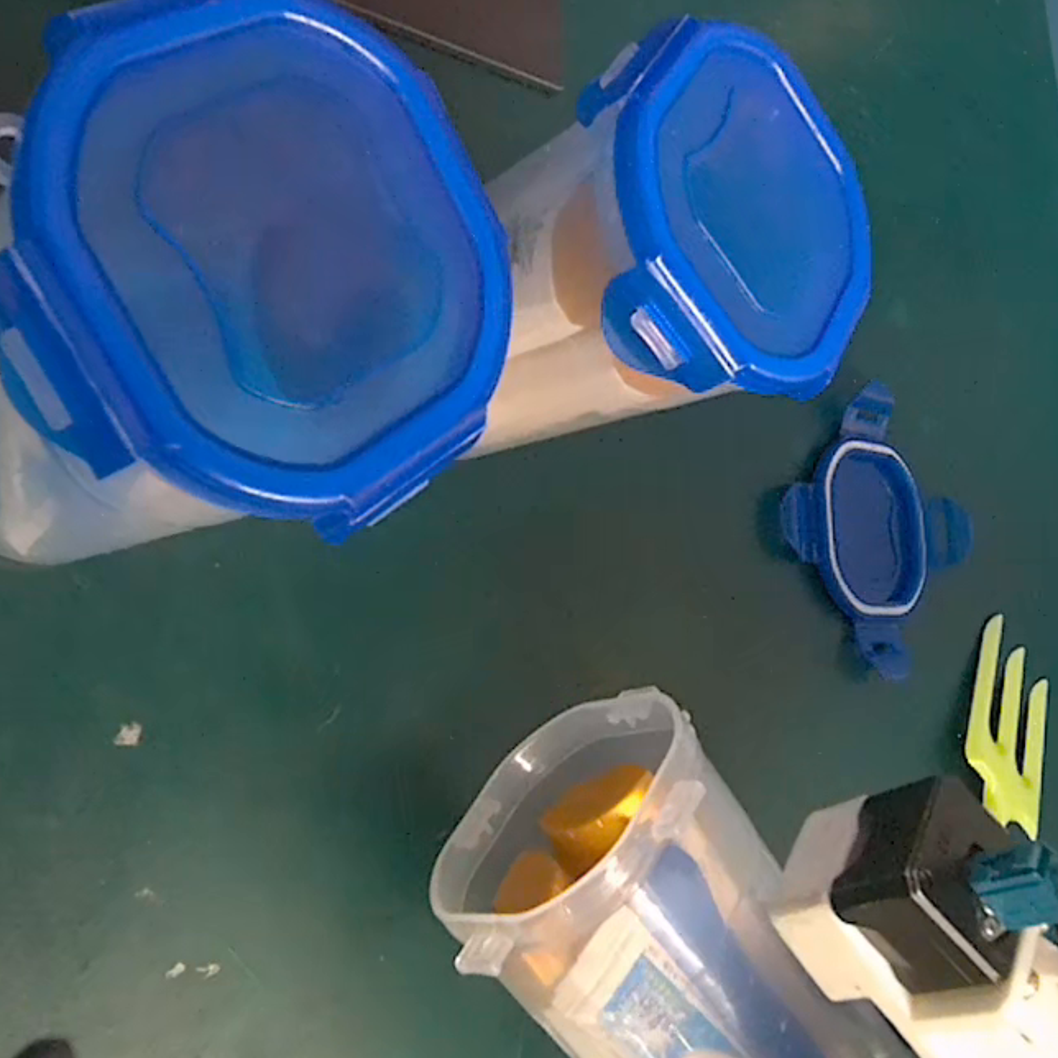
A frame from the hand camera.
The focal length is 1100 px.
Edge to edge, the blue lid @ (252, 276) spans 8.3 cm.
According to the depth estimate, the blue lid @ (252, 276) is 18.2 cm from the camera.
